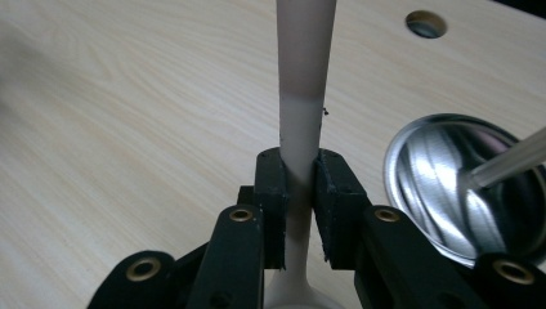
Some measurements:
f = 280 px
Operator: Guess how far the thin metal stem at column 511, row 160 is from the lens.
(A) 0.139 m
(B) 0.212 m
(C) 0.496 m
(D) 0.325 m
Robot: (B)
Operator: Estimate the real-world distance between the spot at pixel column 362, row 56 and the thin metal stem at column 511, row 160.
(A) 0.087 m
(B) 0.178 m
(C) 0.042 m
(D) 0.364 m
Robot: (B)
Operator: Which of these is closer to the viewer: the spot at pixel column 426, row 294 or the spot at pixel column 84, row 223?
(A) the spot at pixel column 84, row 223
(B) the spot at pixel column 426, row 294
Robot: (B)
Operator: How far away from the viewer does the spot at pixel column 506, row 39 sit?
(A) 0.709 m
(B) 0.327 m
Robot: (B)
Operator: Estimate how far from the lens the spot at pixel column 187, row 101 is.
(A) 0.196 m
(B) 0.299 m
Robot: (B)
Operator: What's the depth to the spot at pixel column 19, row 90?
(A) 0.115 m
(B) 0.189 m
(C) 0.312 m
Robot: (C)
